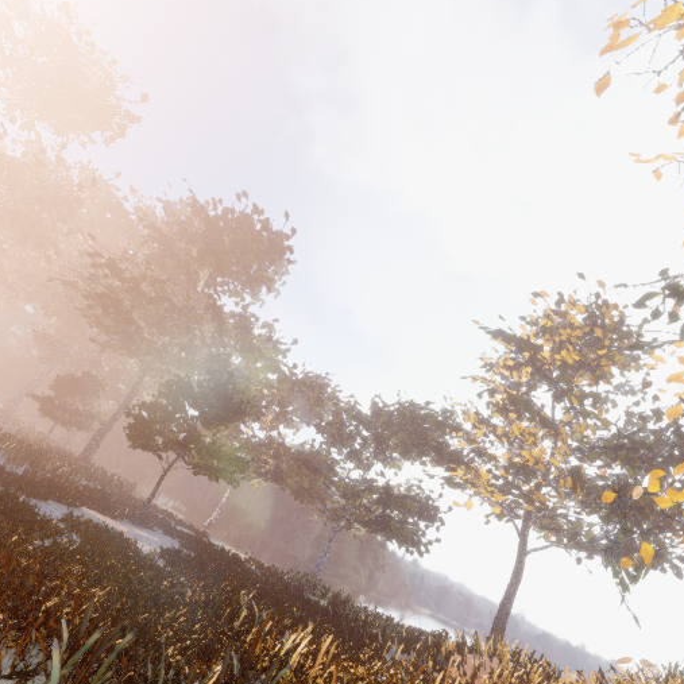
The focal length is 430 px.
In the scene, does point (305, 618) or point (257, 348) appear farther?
point (257, 348)

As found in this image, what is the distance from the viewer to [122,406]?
3635 centimetres

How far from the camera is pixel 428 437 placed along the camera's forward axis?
126 ft

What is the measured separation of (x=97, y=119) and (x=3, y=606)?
54.4m

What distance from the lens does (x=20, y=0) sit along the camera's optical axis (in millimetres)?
37130

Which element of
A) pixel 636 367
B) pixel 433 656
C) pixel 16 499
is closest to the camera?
pixel 16 499

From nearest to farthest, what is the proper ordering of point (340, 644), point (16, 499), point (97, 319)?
1. point (16, 499)
2. point (340, 644)
3. point (97, 319)

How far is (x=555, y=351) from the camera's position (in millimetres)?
38825

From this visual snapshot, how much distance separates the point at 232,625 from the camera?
969 cm

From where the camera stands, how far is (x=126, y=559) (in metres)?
11.7

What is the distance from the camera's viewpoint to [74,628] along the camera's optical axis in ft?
20.9

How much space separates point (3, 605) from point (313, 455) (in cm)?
3585

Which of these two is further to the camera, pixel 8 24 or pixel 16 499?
pixel 8 24

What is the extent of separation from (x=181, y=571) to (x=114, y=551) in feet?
11.4

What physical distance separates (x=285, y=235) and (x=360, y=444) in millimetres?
20114

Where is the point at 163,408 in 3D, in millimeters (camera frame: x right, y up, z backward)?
(-9181, -3490, -21969)

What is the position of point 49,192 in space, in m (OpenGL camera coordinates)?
(-27.67, 13.96, -41.47)

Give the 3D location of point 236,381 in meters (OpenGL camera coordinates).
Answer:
(-6.16, -2.39, -25.08)

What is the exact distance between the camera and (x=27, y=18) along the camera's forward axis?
125 feet

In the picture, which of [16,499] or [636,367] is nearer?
[16,499]

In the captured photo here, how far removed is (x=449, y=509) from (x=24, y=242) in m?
46.2

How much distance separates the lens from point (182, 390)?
2346cm

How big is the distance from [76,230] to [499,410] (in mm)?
46315
